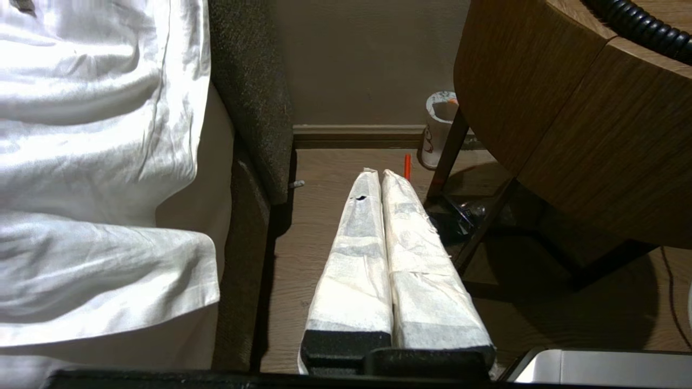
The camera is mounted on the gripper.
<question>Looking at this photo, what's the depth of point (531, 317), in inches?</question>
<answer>28.1 inches</answer>
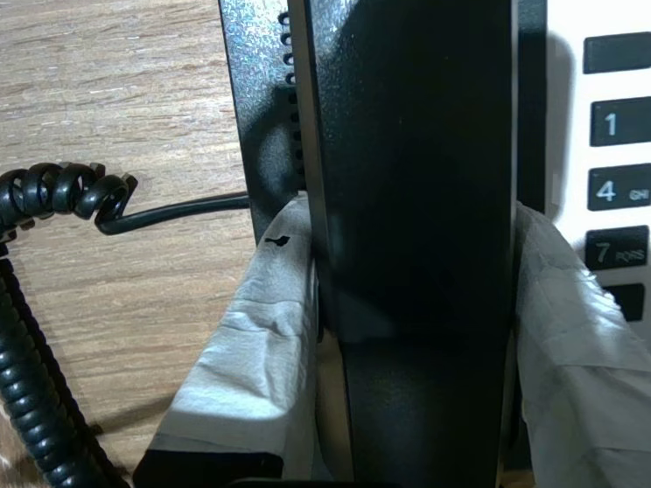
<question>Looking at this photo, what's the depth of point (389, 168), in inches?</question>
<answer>4.2 inches</answer>
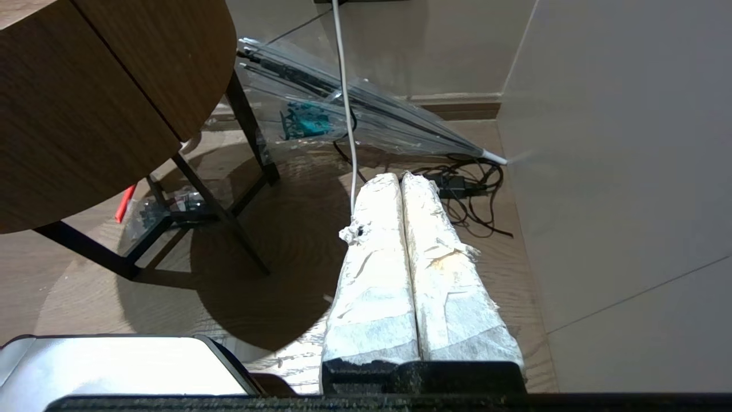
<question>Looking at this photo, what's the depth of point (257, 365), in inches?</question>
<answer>26.3 inches</answer>
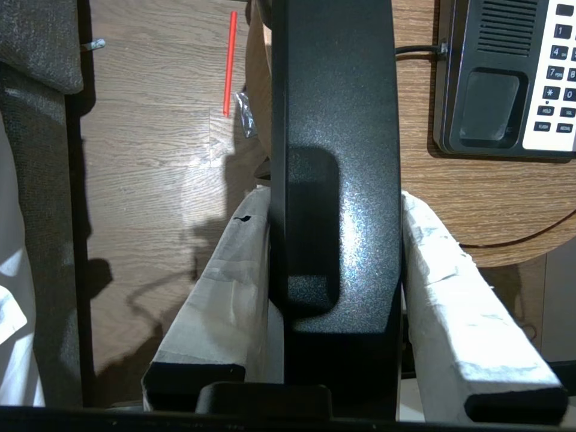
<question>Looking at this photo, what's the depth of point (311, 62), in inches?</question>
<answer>3.9 inches</answer>
